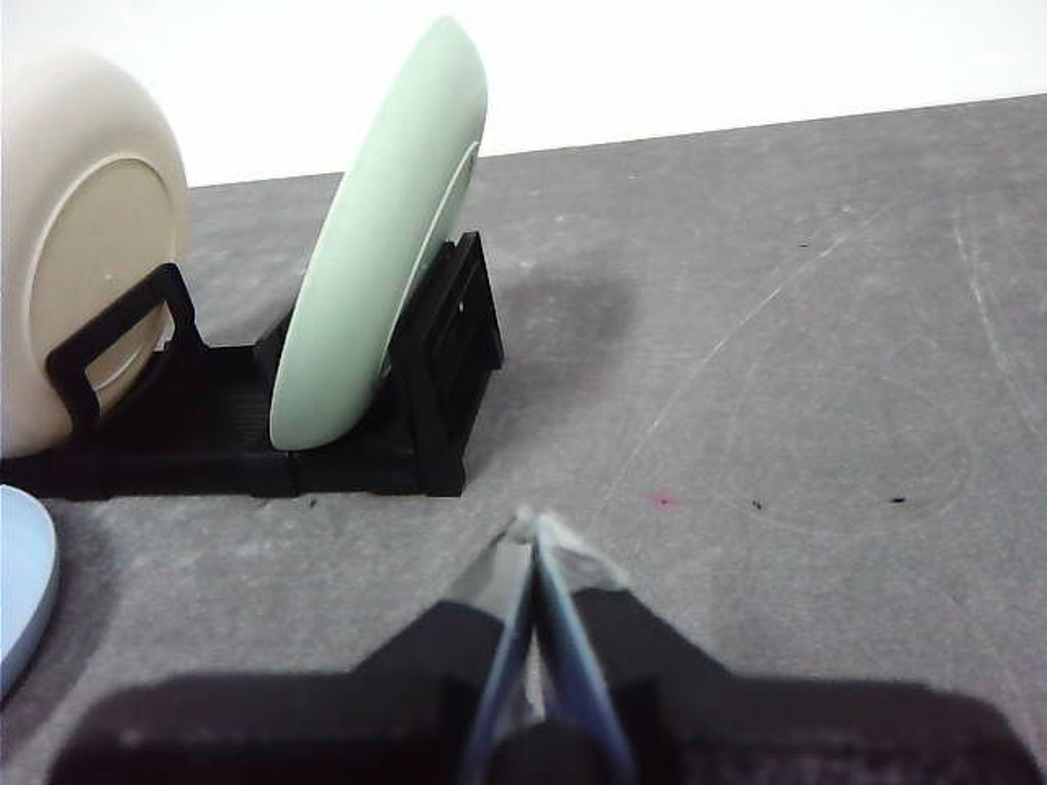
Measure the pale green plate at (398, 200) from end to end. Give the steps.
Physical span ≈ 17.5 cm
Edges: (282, 448), (472, 44)
Span in pixels = √((472 − 282)² + (448 − 44)²) = 446 px
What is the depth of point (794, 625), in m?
0.249
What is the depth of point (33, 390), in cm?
32.6
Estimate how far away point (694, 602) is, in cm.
26.2
